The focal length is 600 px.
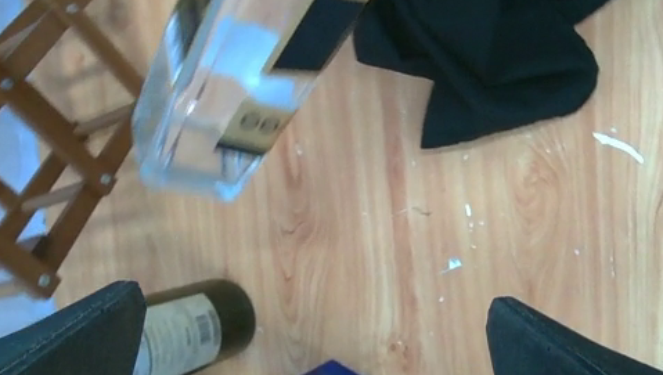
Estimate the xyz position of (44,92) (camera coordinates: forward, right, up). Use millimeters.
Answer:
(665, -321, 106)

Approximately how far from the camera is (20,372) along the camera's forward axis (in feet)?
0.28

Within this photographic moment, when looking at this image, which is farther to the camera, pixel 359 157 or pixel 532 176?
pixel 359 157

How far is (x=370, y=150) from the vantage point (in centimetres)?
47.4

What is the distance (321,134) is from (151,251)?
22.7cm

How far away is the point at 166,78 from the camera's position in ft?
0.92

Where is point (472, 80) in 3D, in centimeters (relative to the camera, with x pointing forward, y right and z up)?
(39.1, 9.0, 6.8)

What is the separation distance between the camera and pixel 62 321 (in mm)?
109

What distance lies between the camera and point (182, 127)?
0.934 ft

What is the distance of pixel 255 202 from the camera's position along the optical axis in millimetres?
530

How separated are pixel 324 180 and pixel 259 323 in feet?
0.48

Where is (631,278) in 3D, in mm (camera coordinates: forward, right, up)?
(386, 194, -59)

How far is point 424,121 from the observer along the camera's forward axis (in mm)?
452

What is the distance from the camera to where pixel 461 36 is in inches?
14.96

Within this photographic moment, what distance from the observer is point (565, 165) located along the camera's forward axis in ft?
1.33

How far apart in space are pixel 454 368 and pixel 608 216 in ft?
0.51

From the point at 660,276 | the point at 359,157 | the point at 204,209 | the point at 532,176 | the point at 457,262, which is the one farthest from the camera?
the point at 204,209

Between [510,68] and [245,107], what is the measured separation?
0.641 feet

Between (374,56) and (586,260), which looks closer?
(586,260)

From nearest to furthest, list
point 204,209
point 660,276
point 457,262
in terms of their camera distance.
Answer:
point 660,276 → point 457,262 → point 204,209

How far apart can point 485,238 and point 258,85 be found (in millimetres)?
231

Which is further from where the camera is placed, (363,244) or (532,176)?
(363,244)
